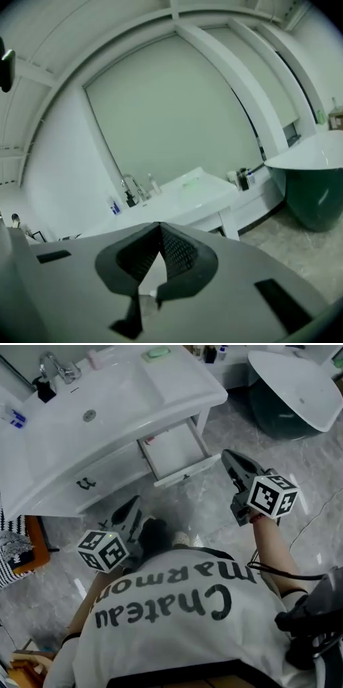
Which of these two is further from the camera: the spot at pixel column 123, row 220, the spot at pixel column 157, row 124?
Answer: The spot at pixel column 157, row 124.
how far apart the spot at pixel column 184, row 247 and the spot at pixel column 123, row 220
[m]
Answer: 0.62 m.
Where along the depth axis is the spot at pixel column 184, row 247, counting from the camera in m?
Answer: 0.07 m.
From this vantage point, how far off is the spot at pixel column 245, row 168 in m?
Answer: 0.89 m.
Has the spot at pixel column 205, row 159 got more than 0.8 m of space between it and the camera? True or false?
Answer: True.
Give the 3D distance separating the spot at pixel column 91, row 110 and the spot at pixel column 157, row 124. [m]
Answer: 0.91 m.
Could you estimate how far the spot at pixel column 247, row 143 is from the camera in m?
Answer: 0.92 m.
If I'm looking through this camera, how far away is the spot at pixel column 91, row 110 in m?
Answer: 0.93 m.
